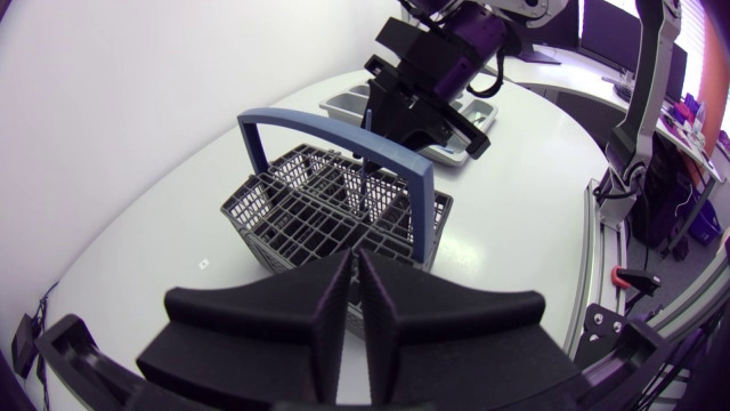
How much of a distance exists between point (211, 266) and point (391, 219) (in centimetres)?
30.0

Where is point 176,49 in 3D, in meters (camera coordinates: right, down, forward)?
(-0.450, -0.345, 0.471)

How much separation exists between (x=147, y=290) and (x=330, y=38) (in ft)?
3.19

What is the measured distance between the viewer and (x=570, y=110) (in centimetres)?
148.9

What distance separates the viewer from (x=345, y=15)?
87.5cm

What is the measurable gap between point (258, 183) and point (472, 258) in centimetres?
29.5

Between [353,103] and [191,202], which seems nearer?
[191,202]

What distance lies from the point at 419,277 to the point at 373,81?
21.7 centimetres

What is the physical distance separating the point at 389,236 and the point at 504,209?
0.26 meters

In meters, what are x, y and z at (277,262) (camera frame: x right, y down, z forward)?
(-0.073, 0.072, 0.232)

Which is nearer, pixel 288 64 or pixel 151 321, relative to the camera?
pixel 151 321

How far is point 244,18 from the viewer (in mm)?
585

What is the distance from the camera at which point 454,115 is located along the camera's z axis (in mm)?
197

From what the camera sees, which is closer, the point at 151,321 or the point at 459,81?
the point at 459,81

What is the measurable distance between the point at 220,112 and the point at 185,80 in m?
0.15

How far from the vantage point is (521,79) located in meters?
0.81

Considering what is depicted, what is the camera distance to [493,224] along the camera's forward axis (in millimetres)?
354

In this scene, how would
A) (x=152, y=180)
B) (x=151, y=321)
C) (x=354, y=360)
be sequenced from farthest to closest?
(x=152, y=180) → (x=151, y=321) → (x=354, y=360)

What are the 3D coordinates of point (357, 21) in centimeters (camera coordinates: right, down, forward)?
(1.4, -70.2, 94.1)

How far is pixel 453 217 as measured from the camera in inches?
14.76

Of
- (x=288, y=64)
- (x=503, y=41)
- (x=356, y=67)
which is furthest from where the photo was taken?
(x=356, y=67)

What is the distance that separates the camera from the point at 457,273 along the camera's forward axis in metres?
0.31

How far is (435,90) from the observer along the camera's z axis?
0.20m
